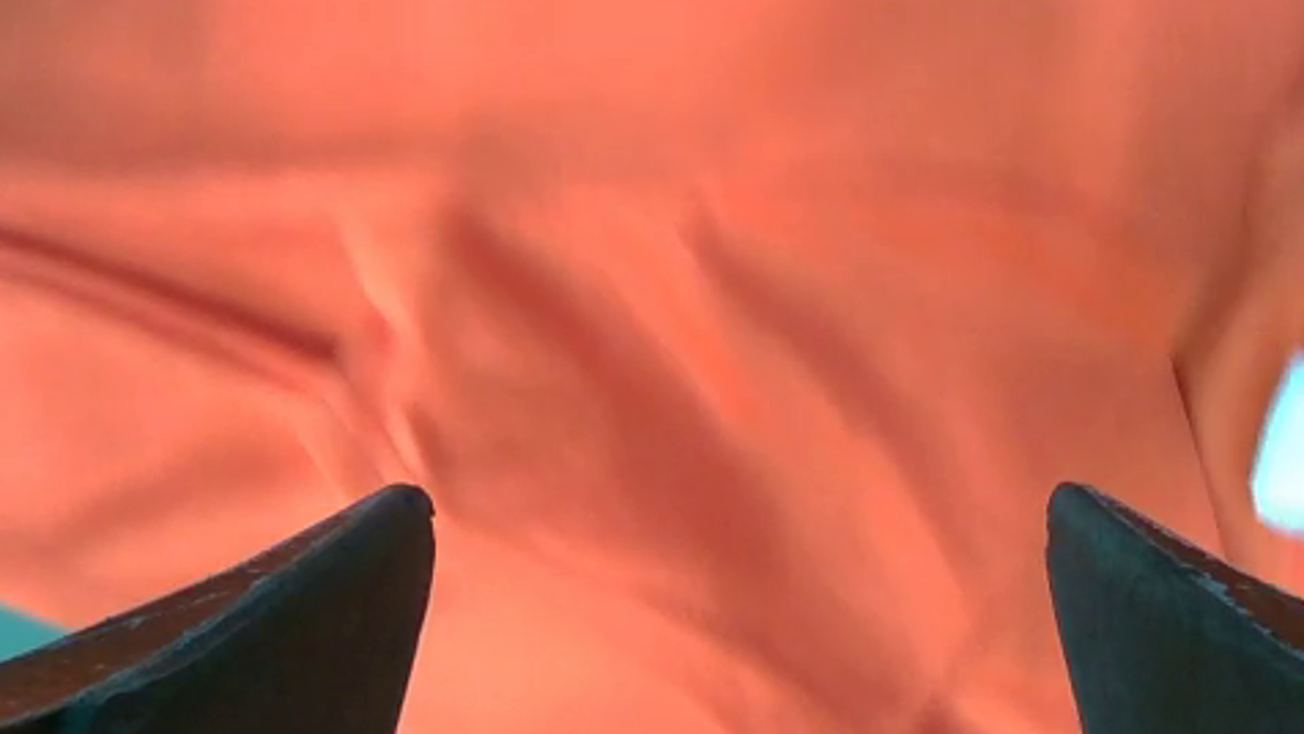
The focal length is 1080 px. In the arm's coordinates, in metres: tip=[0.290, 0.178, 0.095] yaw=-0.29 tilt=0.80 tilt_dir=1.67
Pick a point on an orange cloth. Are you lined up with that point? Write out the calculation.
Orange cloth: at (749, 160)
Spot straight below the gripper: (869, 417)
Error right in the picture ≈ -0.024 m
Error up in the picture ≈ 0.050 m
Picture right, in the arm's axes = (cos(yaw), sin(yaw)) = (cos(-0.29), sin(-0.29)) = (0.958, -0.286)
Picture up, in the arm's axes = (-sin(yaw), cos(yaw)) = (0.286, 0.958)
Move = error right × picture right + error up × picture up = -0.024 × (0.958, -0.286) + 0.050 × (0.286, 0.958) = (-0.009, 0.055) m
Target = tip + move = (0.290, 0.178) + (-0.009, 0.055) = (0.281, 0.233) m
Length of the move = √((-0.009)² + 0.055²) = 0.056 m
Lined up (within 0.02 m)? 0.056 ≥ 0.02, so no
